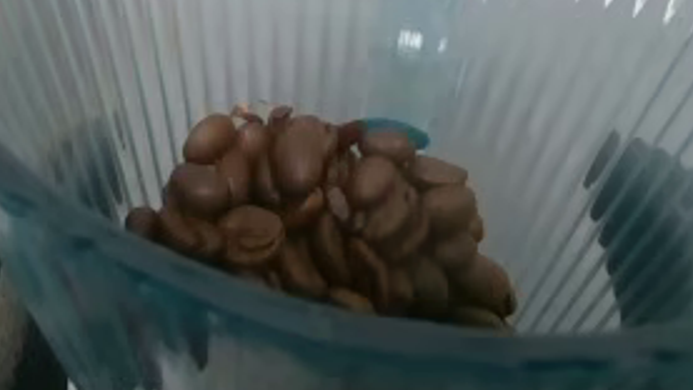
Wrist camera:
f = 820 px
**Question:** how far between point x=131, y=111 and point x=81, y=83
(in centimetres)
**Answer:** 1.5 cm.

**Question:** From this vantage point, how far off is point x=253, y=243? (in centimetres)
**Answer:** 11.0 cm.

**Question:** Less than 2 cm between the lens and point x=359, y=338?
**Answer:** No.

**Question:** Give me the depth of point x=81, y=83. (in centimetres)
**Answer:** 10.8 cm.

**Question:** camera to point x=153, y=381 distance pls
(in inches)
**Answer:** 2.5 in.

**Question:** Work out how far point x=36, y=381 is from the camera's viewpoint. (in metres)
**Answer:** 0.087 m.

